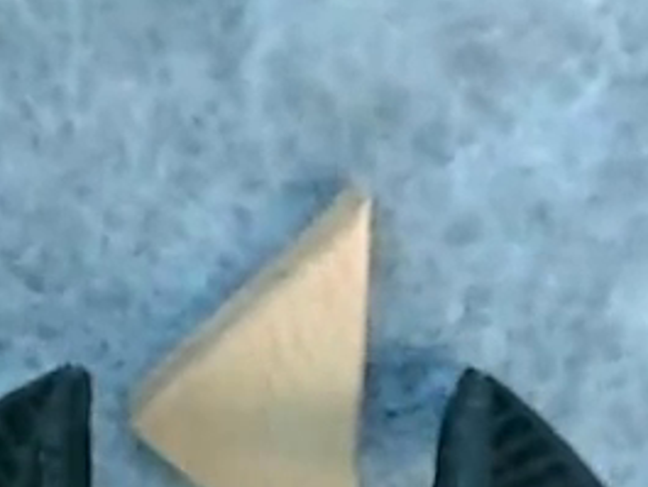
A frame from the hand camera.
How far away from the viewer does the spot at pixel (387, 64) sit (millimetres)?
110 millimetres
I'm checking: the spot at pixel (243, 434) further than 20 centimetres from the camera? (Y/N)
N
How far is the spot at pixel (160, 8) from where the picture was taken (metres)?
0.107 metres
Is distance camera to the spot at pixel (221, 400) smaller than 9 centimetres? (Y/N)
N
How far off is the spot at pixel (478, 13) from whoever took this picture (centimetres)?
10.9 centimetres
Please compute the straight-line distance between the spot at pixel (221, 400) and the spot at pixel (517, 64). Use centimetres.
4.6 centimetres
